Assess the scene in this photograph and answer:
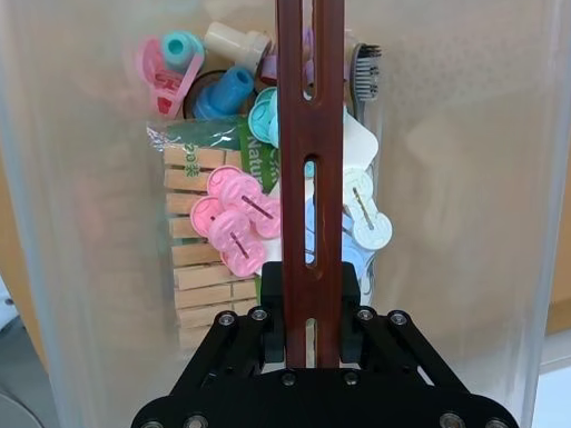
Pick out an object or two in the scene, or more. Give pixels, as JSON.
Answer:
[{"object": "slotted handle", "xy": [309, 98]}]

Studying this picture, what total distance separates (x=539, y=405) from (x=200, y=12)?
40.7 cm

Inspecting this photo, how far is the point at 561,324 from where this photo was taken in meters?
0.392

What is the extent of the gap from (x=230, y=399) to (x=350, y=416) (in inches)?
1.24

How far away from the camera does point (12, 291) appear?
33.1 centimetres

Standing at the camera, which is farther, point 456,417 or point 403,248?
point 403,248

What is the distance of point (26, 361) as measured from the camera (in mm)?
867

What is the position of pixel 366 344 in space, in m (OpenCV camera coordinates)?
(0.028, 0.044, 0.148)

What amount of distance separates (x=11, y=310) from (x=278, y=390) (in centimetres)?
60.2

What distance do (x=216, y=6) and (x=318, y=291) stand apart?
8.81 inches

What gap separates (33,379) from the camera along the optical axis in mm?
877

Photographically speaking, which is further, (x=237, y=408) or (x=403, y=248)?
(x=403, y=248)

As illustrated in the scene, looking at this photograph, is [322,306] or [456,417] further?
[322,306]

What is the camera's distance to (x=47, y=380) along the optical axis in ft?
2.886

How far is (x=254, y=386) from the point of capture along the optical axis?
118 mm

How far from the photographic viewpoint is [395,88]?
31.1 cm

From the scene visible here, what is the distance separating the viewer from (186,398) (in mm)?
114

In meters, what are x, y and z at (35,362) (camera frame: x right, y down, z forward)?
(-0.514, 0.306, 0.869)
